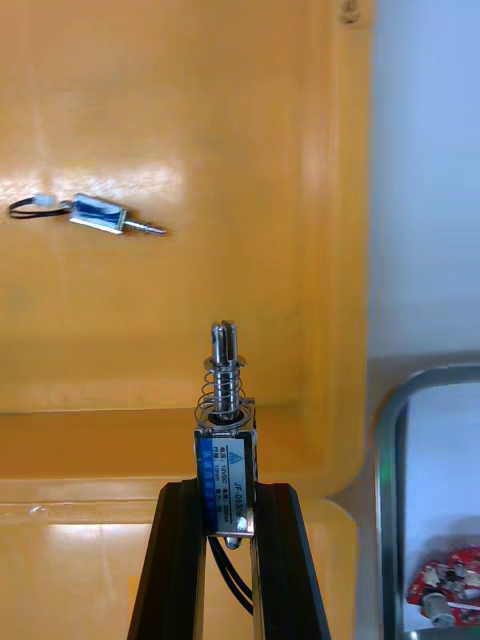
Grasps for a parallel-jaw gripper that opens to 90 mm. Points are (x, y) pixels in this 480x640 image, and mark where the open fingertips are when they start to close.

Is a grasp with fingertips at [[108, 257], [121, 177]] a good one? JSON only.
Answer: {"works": true}

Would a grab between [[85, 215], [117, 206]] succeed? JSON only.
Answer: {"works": false, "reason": "too_narrow"}

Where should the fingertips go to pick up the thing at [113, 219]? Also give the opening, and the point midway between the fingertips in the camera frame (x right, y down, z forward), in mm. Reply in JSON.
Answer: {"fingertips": [[98, 245], [112, 183]], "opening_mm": 38, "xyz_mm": [-74, -57, 234]}

